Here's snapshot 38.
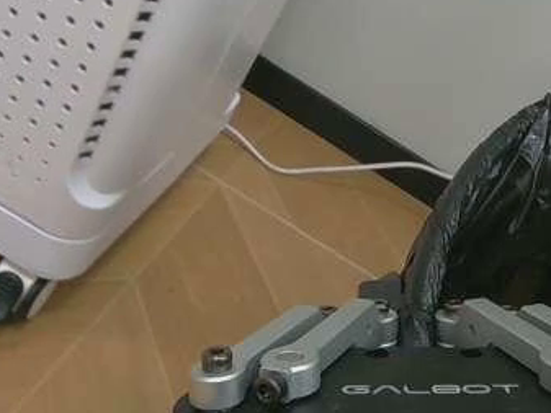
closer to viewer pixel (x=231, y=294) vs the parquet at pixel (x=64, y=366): the parquet at pixel (x=64, y=366)
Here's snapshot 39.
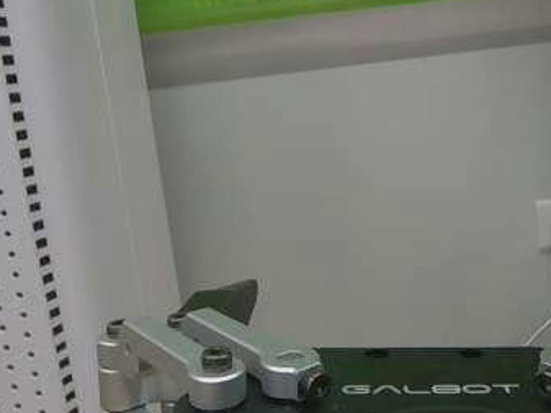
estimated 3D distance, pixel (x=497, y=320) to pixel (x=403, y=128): 370mm
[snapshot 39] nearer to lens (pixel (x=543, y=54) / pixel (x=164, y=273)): pixel (x=164, y=273)
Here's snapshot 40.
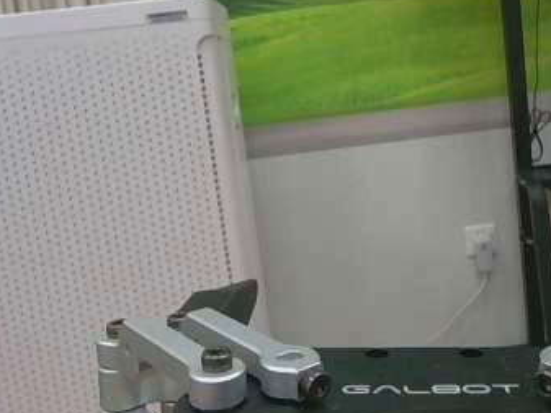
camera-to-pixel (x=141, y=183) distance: 1214mm
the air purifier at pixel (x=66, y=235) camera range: 1245mm
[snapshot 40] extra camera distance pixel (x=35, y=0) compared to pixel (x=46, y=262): 268mm
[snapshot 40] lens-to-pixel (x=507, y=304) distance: 1778mm
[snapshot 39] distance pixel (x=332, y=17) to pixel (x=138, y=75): 369mm
